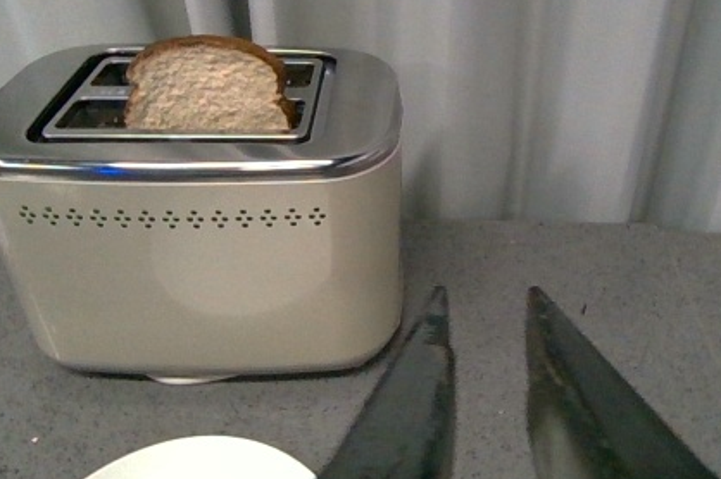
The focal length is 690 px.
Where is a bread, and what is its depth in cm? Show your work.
Position in the image: (197, 83)
Endpoints: (129, 80), (283, 86)
Span in the image = √((283 − 129)² + (86 − 80)²) = 154 px
True span ≈ 8.9 cm
Distance from the camera = focal length × true span / span in the image = 690 × 8.9 / 154 = 39.9 cm
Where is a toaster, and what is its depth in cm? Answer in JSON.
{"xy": [181, 255], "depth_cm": 39.1}
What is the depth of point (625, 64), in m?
0.536
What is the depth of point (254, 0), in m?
0.531
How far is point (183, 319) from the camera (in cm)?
41.9
